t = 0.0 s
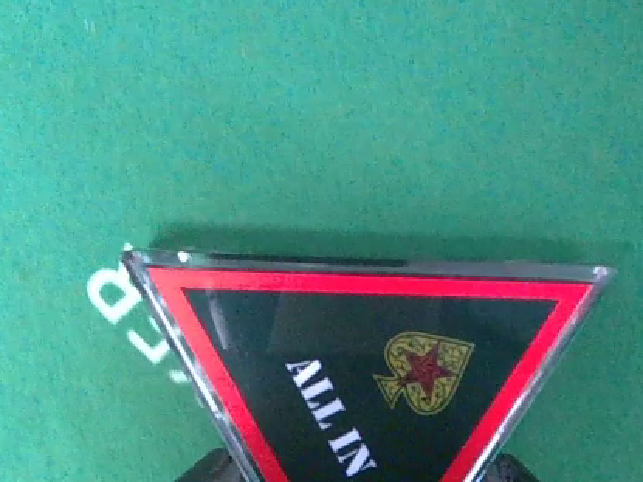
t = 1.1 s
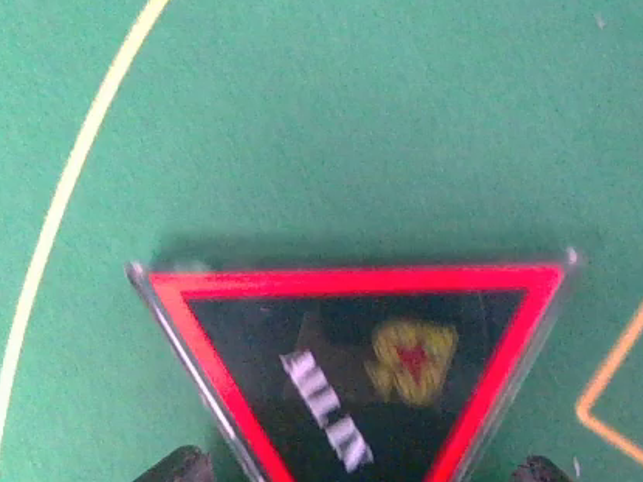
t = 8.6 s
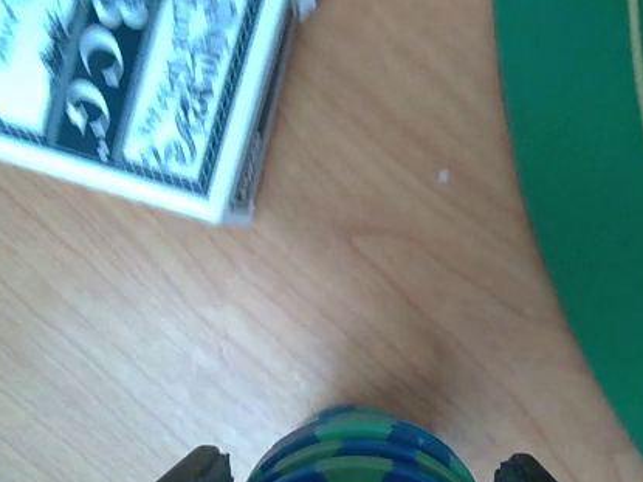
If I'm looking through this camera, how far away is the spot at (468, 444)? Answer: 0.167 m
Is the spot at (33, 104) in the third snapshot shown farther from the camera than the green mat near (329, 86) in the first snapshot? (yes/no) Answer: Yes
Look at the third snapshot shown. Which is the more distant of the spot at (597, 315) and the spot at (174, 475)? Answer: The spot at (597, 315)
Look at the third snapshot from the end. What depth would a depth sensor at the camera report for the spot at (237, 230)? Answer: 0.093 m
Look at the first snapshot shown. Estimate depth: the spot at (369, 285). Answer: 0.080 m
